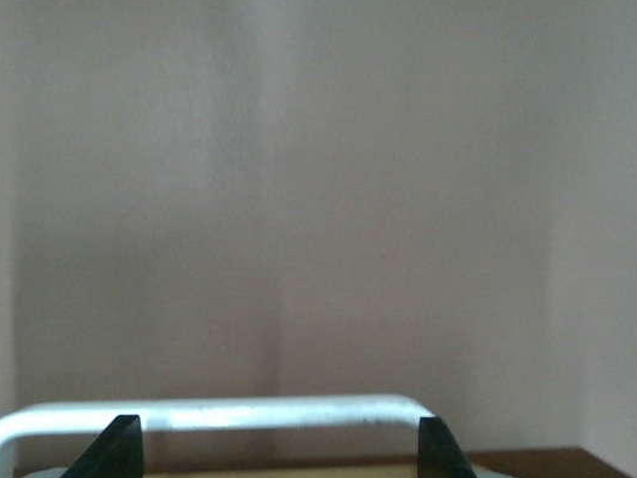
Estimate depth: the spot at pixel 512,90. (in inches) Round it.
roughly 13 in
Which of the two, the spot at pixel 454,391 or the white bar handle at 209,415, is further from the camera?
the spot at pixel 454,391
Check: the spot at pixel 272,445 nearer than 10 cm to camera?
no
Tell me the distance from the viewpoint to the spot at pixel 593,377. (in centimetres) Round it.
roughly 32 cm
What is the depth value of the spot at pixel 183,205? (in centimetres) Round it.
roughly 30 cm
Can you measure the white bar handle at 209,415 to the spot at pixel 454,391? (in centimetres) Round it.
roughly 20 cm
